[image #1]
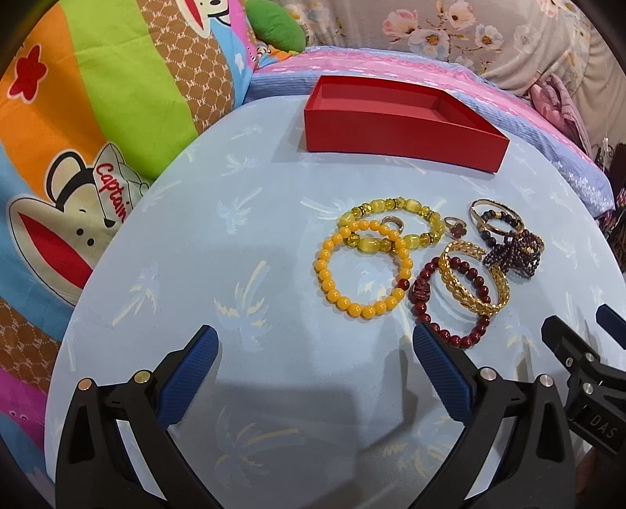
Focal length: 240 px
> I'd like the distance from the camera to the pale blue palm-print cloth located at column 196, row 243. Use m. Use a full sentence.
The depth of the pale blue palm-print cloth located at column 196, row 243 is 0.167 m.
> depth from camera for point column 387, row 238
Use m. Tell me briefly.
The depth of point column 387, row 238 is 0.156 m.
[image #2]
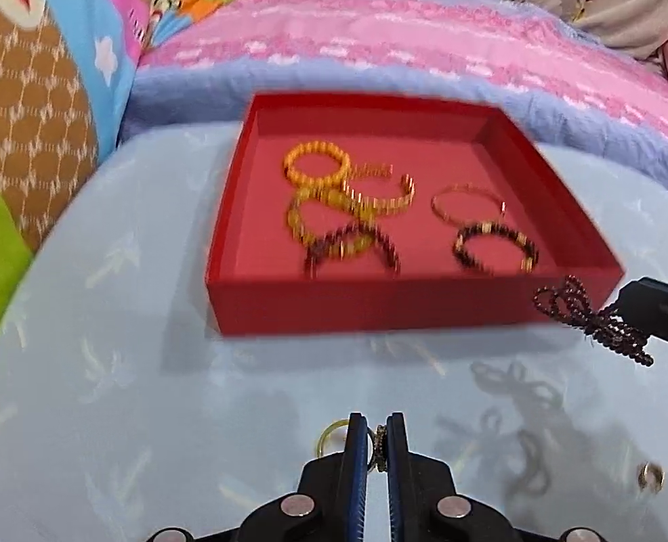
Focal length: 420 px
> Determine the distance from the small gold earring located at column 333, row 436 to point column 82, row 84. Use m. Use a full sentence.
From the small gold earring located at column 333, row 436 to point column 82, row 84 it is 0.375 m.
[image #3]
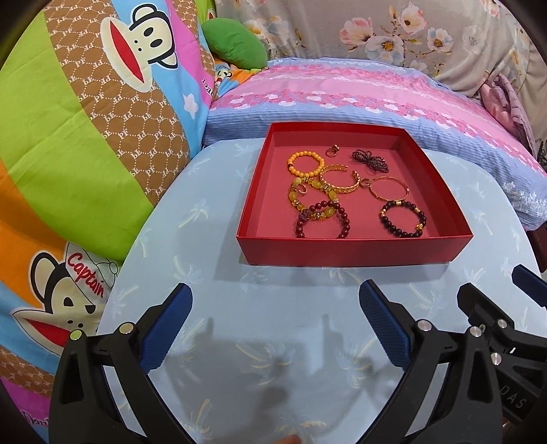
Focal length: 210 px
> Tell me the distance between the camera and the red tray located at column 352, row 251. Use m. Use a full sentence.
The red tray located at column 352, row 251 sits 0.174 m from the camera.
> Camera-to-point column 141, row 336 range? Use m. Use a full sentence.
The distance between the lens and point column 141, row 336 is 0.062 m.
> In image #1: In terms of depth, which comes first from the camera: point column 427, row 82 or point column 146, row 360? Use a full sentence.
Of point column 427, row 82 and point column 146, row 360, the one in front from the camera's view is point column 146, row 360.
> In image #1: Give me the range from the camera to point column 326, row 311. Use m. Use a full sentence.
Looking through the camera, point column 326, row 311 is about 0.133 m away.
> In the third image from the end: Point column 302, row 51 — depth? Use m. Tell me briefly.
Point column 302, row 51 sits 0.746 m from the camera.
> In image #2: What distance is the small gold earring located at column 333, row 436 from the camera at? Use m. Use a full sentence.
Looking through the camera, the small gold earring located at column 333, row 436 is about 0.191 m away.
